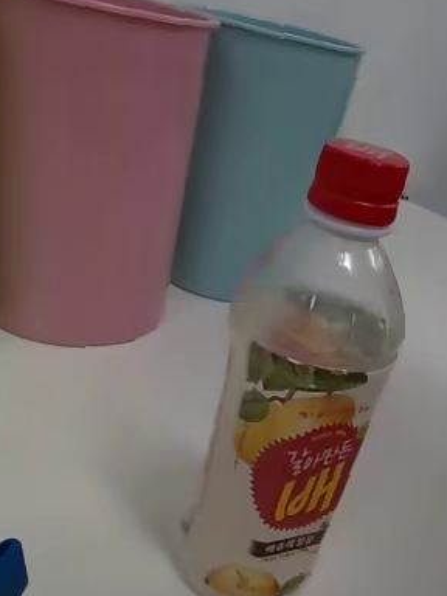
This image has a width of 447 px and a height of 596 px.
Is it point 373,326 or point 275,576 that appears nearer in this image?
point 373,326

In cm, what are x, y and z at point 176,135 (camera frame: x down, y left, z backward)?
(-10.6, 3.1, -42.4)

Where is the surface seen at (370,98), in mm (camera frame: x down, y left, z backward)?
(-271, -202, -864)

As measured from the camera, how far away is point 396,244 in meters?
0.802

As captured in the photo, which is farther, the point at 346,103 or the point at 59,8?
the point at 346,103

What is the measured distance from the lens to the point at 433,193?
1092 mm

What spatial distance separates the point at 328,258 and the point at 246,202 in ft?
1.034

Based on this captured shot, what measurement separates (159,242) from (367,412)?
10.33 inches

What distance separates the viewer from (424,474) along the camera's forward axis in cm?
38.5

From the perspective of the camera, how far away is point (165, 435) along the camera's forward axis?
1.247 ft

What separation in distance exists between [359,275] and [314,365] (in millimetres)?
35

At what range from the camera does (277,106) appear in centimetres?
48.7

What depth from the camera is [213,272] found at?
0.552 metres

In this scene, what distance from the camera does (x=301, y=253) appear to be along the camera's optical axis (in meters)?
0.217

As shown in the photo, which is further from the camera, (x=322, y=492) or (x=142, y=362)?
(x=142, y=362)

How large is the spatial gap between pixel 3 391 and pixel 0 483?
0.273 feet

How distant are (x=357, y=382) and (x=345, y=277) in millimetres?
39

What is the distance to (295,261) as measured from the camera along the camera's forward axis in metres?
0.217

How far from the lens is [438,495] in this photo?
367 mm

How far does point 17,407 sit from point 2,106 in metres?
0.181

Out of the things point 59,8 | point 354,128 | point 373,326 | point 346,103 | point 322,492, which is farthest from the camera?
point 354,128

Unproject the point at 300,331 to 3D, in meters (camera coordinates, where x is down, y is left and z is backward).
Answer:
(0.012, -0.027, -0.212)

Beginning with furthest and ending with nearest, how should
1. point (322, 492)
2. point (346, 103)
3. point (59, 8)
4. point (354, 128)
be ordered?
1. point (354, 128)
2. point (346, 103)
3. point (59, 8)
4. point (322, 492)
